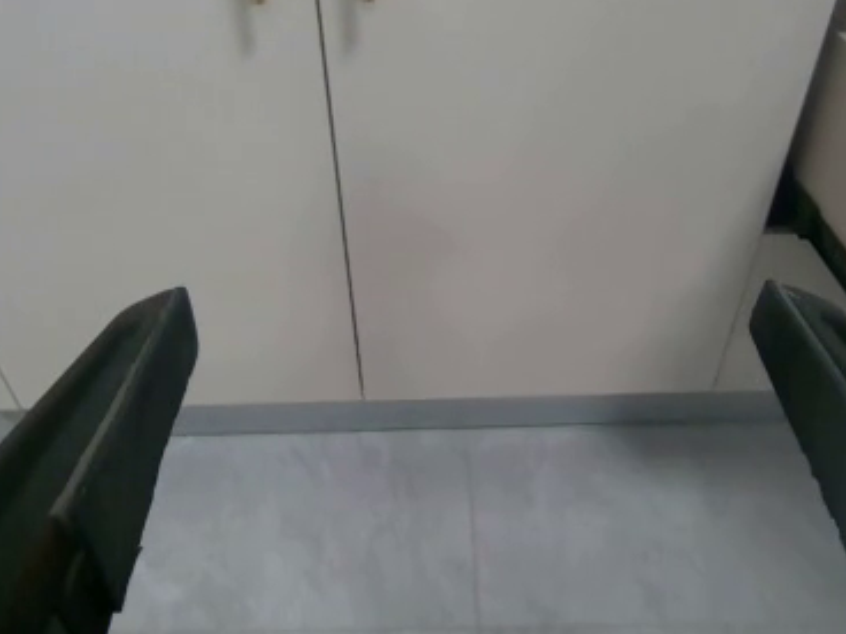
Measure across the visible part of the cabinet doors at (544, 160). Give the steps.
Actual span ≈ 40.7 cm
Endpoints: (339, 160), (780, 160)
Apparent span = 780 − 339 = 441 px
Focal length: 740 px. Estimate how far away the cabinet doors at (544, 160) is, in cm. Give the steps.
Depth = focal length × actual span ÷ apparent span = 740 × 40.7 ÷ 441 = 68.3 cm
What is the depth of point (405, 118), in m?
0.642
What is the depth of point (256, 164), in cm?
66.9
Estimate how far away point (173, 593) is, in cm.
83.2
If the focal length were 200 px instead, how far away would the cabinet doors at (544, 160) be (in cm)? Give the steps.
Depth = focal length × actual span ÷ apparent span = 200 × 40.7 ÷ 441 = 18.5 cm
